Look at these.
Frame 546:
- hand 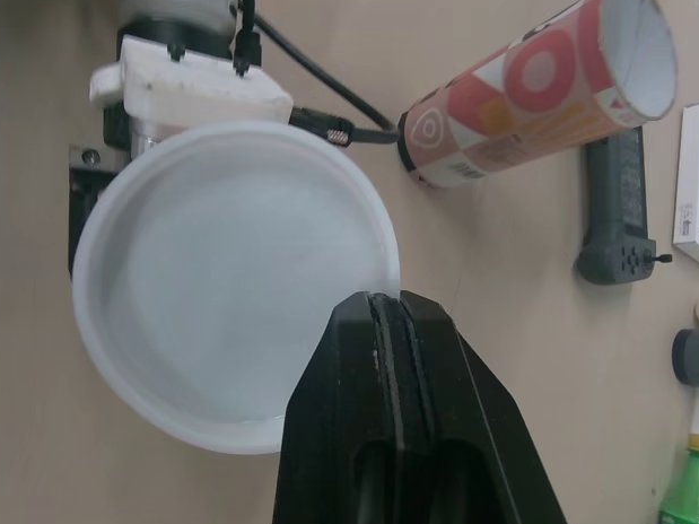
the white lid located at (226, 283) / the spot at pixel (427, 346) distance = 2.1 inches
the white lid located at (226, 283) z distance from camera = 4.1 inches
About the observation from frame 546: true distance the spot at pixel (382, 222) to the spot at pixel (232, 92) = 2.8 inches
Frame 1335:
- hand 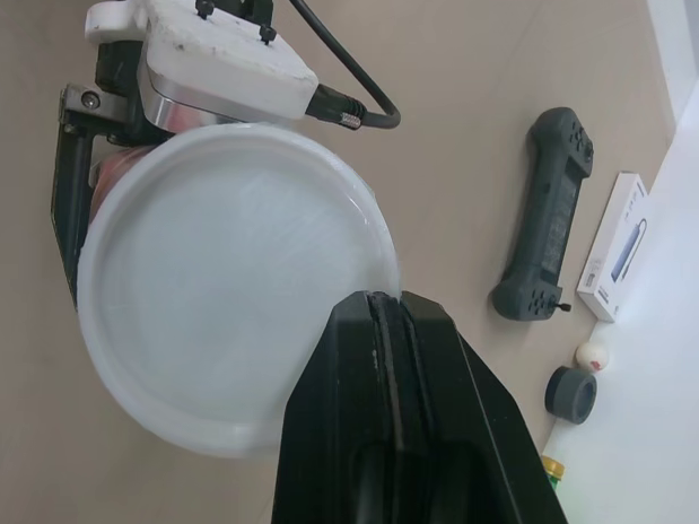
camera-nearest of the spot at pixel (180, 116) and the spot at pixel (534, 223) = the spot at pixel (180, 116)
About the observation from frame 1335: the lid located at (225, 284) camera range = 4.0 inches
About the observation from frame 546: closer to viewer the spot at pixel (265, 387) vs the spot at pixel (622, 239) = the spot at pixel (265, 387)
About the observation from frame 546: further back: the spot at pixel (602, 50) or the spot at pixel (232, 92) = the spot at pixel (602, 50)
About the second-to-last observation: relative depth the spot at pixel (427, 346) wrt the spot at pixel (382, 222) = -1.4 inches
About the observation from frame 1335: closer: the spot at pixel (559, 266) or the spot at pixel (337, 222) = the spot at pixel (337, 222)
